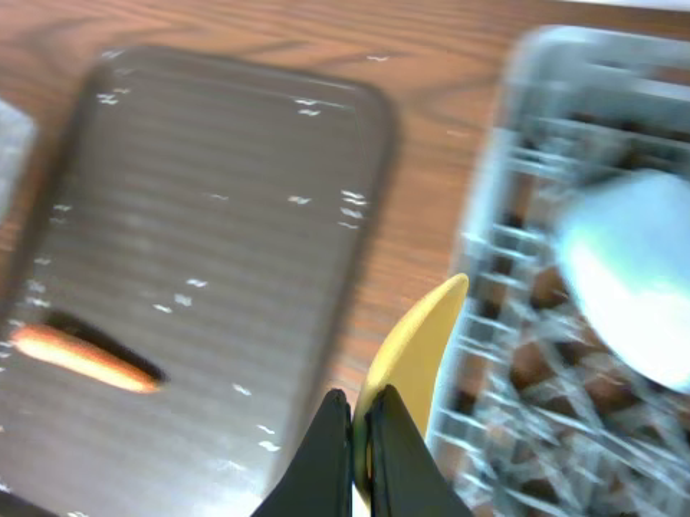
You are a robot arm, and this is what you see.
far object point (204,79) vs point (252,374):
Point (204,79).
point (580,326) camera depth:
0.32 meters.
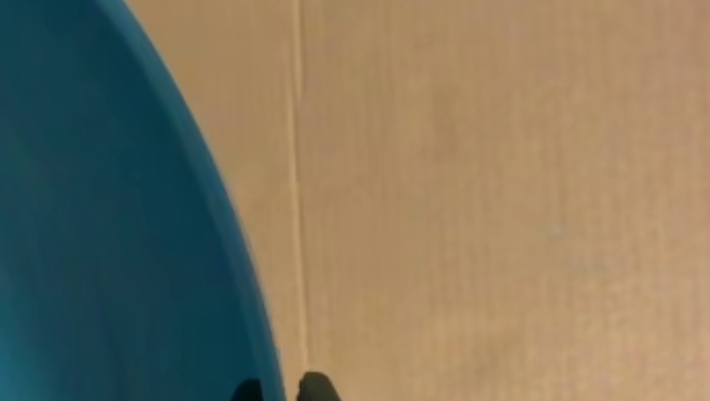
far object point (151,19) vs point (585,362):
Point (151,19).
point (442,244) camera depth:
0.31 meters.
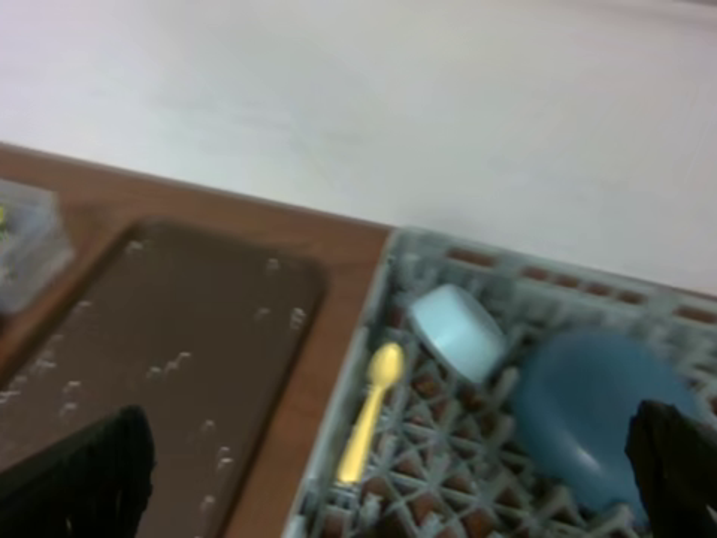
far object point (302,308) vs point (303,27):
Point (302,308).
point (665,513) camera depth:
0.08 meters.
